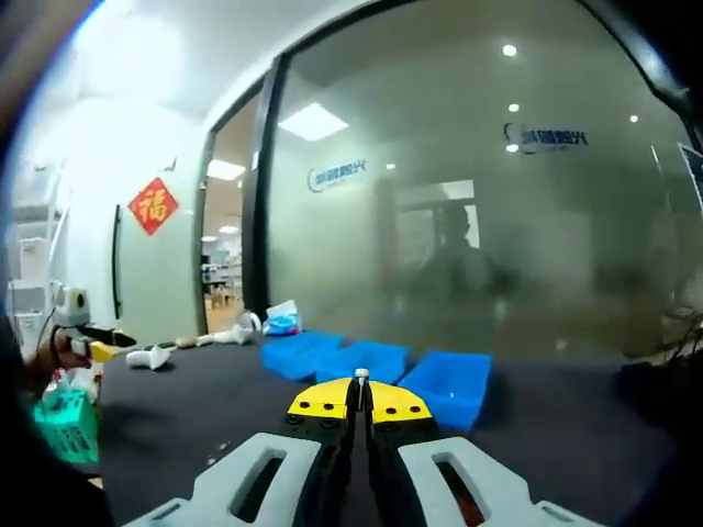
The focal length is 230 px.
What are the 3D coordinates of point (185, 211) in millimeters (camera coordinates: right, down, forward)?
(-1355, -456, 1355)

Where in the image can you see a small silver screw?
(359, 377)

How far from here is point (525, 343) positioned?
42.9 centimetres

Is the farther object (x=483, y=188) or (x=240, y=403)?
(x=483, y=188)

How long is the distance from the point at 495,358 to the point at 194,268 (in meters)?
1.876

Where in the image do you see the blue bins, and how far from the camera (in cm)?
(374, 360), 48.1 cm

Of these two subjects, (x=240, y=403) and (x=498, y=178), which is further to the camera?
(x=498, y=178)

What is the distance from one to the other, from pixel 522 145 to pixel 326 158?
0.615m

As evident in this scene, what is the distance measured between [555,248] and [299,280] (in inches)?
31.39

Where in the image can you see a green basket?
(60,429)

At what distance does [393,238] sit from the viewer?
2.015 feet

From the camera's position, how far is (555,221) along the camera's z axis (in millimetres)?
381

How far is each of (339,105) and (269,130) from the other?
1.456 ft

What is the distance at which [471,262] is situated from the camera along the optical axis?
503 mm

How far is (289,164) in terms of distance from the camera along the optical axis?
848mm

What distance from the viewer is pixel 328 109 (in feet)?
2.390

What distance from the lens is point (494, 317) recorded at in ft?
1.554

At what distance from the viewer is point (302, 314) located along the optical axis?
2.710 feet

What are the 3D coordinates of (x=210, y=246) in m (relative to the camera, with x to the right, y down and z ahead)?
(-1.150, -0.185, 1.483)

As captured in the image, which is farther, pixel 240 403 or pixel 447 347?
pixel 447 347
